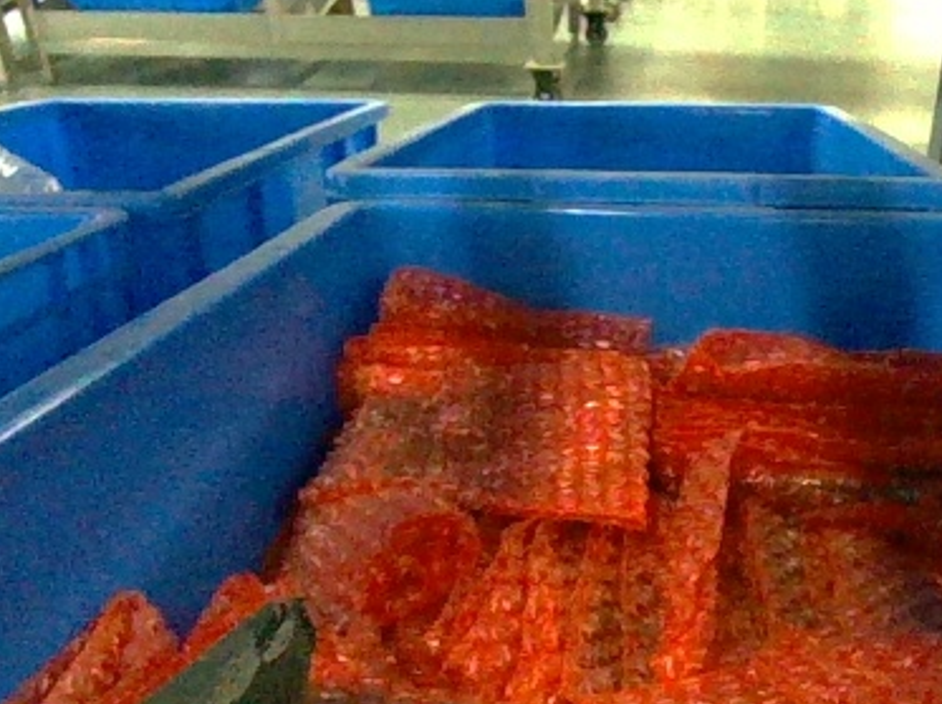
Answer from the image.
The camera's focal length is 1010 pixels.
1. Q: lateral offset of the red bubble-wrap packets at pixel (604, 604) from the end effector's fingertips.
Left: 0.018 metres
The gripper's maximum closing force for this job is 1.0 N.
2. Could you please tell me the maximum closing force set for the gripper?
1.0 N
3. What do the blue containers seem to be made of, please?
Plastic
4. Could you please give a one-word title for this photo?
Packaging
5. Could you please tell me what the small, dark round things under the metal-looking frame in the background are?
Caster wheels
